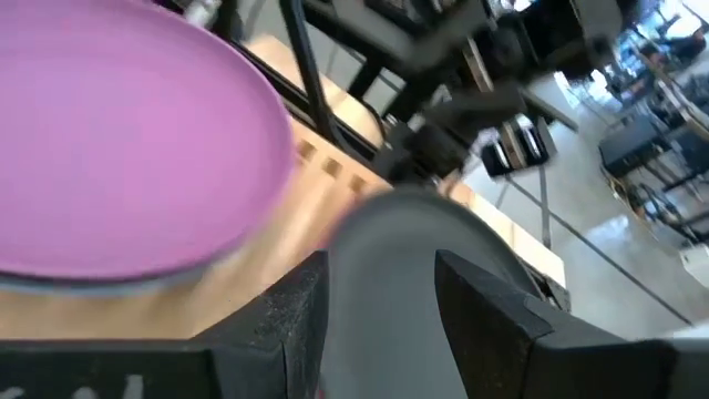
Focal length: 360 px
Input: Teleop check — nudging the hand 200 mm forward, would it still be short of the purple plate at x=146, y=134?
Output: no
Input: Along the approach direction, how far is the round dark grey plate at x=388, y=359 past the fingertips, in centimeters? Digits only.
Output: 7.2
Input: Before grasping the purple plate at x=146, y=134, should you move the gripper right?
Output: no
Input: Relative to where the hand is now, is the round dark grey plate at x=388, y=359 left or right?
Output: right
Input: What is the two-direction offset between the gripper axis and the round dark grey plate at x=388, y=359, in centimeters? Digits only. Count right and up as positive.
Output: (1.2, -10.9)
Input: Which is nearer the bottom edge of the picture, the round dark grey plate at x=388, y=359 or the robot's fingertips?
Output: the round dark grey plate at x=388, y=359
